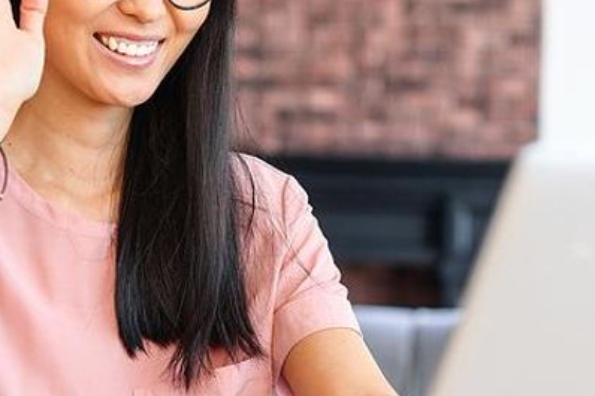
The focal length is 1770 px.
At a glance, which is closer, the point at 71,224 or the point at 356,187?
the point at 71,224

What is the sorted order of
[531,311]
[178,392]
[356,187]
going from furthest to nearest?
[356,187]
[178,392]
[531,311]

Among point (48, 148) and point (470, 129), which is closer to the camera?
point (48, 148)

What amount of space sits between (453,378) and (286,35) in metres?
6.50

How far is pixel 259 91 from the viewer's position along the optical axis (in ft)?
24.2

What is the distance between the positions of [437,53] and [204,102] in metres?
5.33

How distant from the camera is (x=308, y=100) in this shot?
7.31m

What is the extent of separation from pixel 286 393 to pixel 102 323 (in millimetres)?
227

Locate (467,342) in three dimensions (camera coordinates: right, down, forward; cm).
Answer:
(8, 7, 85)

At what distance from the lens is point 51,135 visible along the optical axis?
193 cm

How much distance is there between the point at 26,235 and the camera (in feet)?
6.16

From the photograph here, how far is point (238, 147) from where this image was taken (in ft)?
6.91

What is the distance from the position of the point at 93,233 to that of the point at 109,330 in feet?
0.37

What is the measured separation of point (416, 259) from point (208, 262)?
5.33m

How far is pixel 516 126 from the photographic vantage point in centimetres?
726

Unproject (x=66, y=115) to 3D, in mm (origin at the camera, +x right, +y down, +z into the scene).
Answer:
(-252, -90, 1927)

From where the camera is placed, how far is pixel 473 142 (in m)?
7.27

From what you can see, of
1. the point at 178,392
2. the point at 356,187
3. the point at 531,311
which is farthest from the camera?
the point at 356,187

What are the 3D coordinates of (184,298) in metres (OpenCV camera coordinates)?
(-0.12, 0.11, 1.88)

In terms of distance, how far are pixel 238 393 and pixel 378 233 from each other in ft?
17.4

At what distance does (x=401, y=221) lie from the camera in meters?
7.20

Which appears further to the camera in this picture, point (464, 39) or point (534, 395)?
point (464, 39)

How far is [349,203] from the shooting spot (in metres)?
7.24
